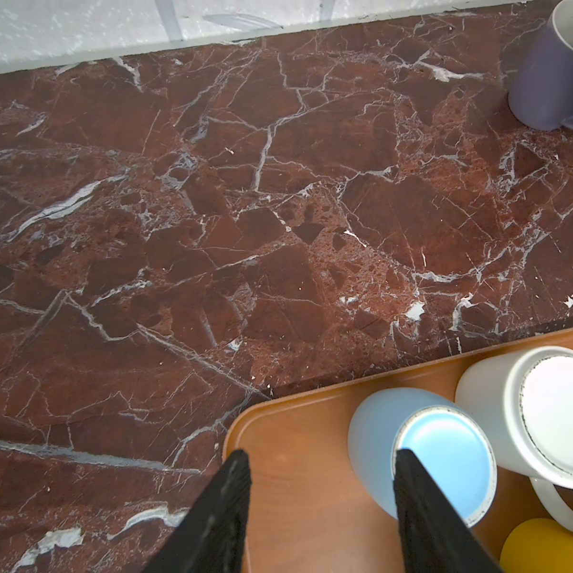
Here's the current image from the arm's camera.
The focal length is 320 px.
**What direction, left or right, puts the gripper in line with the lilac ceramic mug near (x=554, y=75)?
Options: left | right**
right

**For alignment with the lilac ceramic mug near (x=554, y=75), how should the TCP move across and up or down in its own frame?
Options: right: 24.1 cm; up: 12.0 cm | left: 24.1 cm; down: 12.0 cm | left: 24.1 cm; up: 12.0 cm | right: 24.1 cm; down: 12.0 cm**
right: 24.1 cm; up: 12.0 cm

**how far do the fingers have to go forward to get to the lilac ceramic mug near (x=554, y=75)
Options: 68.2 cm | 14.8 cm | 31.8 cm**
31.8 cm

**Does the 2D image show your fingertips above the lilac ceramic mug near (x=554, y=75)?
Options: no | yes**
no

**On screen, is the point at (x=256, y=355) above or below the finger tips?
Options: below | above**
above

